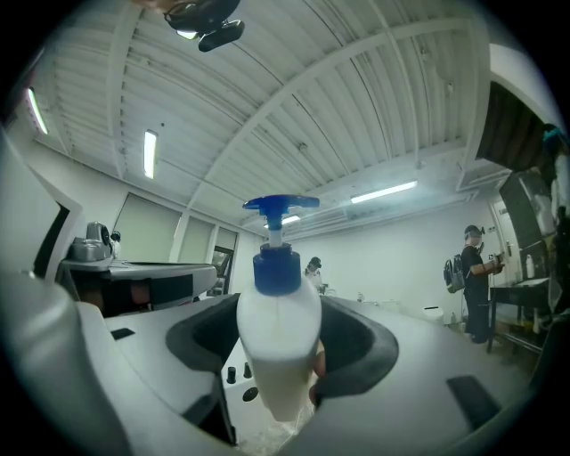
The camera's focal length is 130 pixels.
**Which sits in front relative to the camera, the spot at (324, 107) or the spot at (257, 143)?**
the spot at (324, 107)

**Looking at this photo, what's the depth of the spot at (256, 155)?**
approximately 6.3ft

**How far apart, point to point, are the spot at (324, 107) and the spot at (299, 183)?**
approximately 4.6ft

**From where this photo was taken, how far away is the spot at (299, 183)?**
approximately 8.1ft

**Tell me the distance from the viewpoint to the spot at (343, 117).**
approximately 4.1ft

